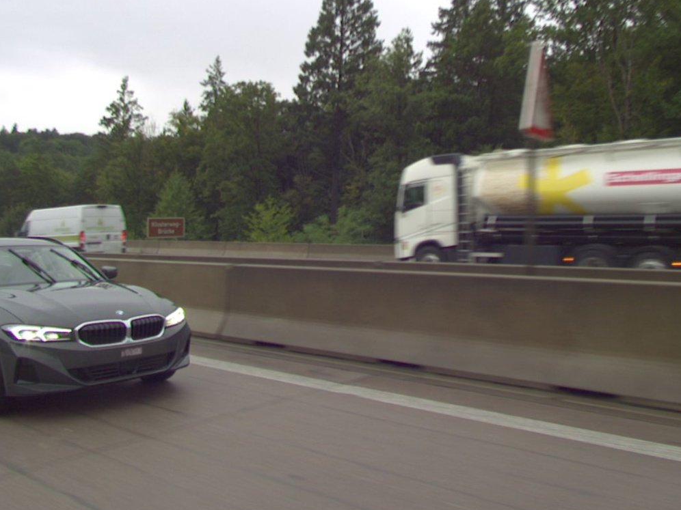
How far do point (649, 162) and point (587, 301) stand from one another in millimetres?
11802

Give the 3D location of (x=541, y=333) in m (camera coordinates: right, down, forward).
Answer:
(1.87, 0.71, 6.47)

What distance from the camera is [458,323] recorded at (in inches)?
278

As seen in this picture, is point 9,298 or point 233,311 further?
point 233,311

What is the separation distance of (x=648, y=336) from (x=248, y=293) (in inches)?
198

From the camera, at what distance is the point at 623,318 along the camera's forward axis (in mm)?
6080

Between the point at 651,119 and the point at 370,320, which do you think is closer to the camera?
the point at 370,320

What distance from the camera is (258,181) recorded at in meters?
65.8

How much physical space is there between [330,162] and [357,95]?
830cm

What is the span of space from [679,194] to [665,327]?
37.7 feet

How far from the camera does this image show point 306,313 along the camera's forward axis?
27.7ft

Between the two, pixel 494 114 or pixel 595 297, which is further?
pixel 494 114

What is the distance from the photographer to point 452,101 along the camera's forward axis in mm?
62875

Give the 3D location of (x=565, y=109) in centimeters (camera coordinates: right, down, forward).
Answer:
(1832, -1154, 5576)

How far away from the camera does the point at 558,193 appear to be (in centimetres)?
1775

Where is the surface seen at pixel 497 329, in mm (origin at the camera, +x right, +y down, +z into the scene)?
(1534, 707, 6787)

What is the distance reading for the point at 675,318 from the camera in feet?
18.9

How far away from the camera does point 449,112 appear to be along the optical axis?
6581 centimetres

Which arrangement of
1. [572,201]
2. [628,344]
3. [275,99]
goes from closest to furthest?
[628,344] < [572,201] < [275,99]

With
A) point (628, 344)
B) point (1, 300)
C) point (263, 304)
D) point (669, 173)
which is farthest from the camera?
point (669, 173)

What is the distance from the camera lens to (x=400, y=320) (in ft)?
24.8

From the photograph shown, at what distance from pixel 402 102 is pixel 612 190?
4176cm

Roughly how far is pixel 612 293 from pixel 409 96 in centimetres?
5100
